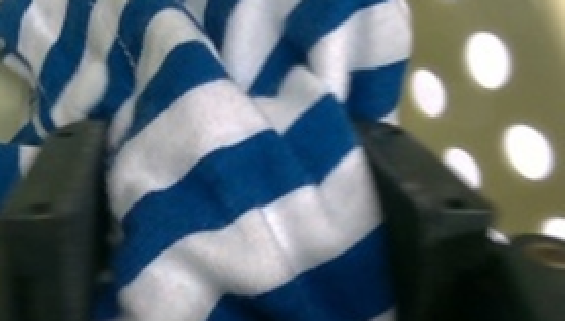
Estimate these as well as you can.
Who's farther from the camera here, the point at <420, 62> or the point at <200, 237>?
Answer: The point at <420, 62> is deeper.
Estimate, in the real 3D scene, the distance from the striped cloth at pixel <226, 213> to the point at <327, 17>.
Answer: About 3.5 cm, straight-line.
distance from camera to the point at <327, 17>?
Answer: Close to 9.2 cm.
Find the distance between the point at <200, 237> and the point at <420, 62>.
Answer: About 4.8 cm apart.
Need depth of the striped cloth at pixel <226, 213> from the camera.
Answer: About 8.0 cm.
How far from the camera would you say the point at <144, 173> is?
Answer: 8.5 cm.
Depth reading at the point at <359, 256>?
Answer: Roughly 8.3 cm from the viewpoint.
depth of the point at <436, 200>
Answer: The depth is 7.9 cm.
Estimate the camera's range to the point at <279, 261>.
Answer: Maybe 7.9 cm.
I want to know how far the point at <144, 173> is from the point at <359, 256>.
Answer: Roughly 3.4 cm in a straight line.
